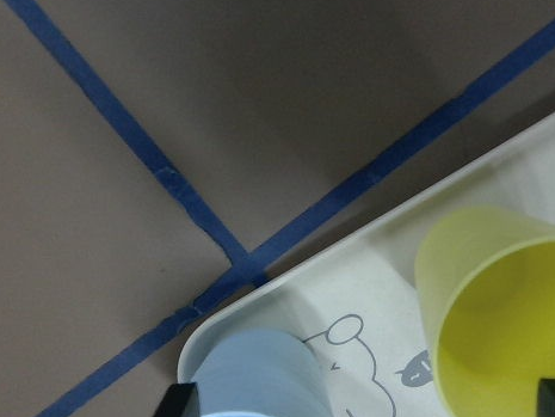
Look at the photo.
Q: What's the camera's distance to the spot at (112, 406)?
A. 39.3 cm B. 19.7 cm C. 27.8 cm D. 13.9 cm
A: C.
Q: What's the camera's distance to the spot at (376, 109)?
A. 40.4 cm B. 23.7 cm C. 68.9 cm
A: B.
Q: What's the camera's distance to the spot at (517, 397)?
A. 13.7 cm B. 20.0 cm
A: B.
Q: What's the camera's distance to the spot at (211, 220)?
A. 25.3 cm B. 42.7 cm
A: A.
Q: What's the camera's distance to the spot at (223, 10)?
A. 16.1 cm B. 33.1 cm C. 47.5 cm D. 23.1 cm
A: D.
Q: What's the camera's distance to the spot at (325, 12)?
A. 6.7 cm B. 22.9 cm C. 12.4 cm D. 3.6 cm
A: B.
